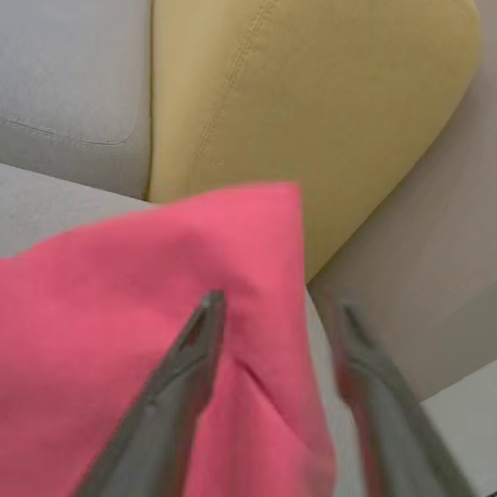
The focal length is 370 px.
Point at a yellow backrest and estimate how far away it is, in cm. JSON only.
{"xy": [300, 84], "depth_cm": 37.6}
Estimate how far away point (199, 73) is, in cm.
40.7
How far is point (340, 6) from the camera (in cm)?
33.4
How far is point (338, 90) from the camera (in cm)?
38.5
